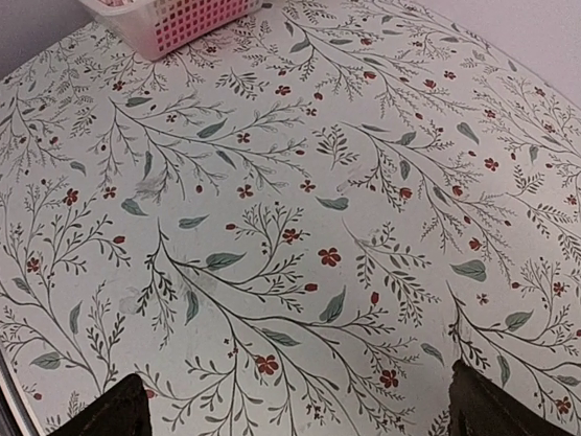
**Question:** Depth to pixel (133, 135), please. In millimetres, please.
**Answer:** about 344 mm

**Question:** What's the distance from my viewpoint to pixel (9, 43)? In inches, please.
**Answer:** about 17.4 in

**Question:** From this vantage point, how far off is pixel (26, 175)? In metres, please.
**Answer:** about 0.323 m

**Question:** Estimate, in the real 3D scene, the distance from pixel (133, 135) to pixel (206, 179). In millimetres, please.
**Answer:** about 108 mm

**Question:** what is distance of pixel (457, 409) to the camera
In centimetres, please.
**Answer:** about 8.8 cm

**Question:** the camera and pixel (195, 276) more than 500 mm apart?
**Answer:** no

